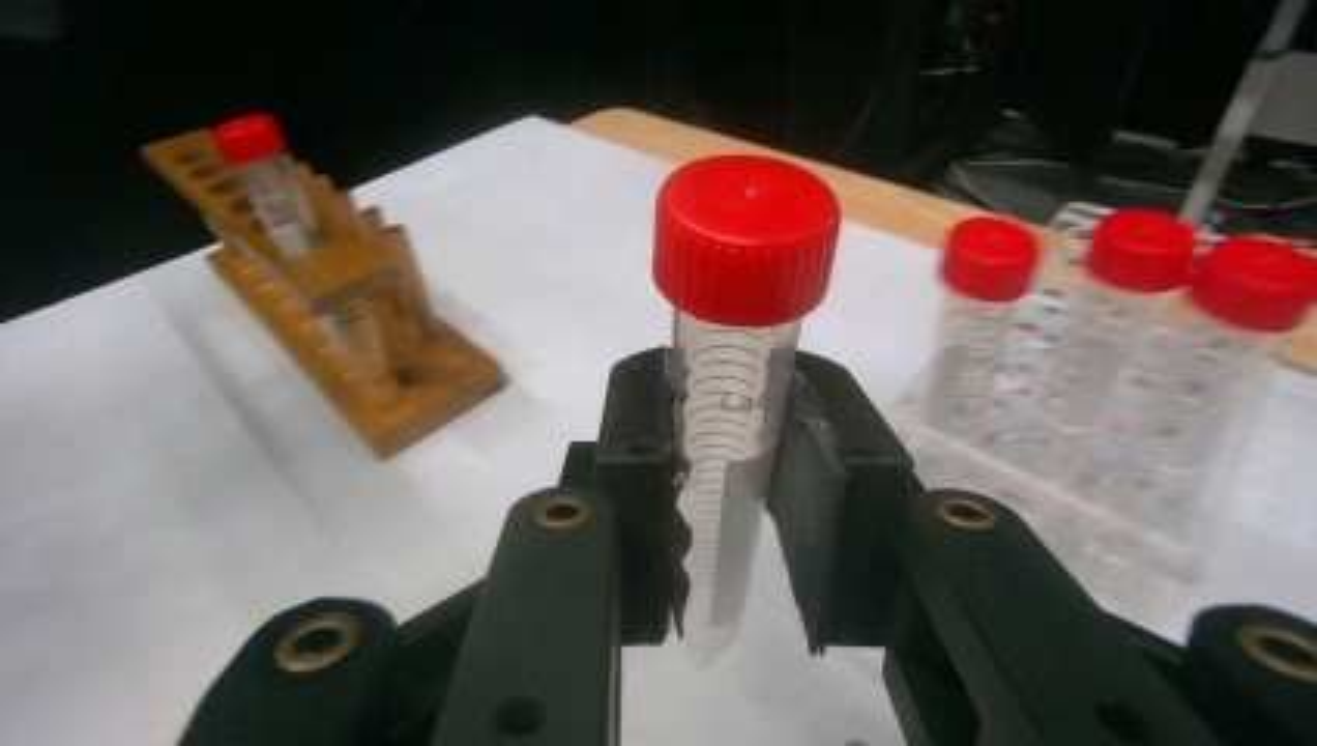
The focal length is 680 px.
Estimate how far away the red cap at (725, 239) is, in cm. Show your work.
True size ≈ 1.6 cm
Endpoints: (658, 235), (835, 246)
Apparent size = √((835 - 658)² + (246 - 235)²) = 177 px
Distance from the camera = focal length · true size / apparent size = 680 · 1.6 / 177 = 6.1 cm
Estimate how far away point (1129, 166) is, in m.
1.730
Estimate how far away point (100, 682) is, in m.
0.226
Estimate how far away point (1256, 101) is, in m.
1.209
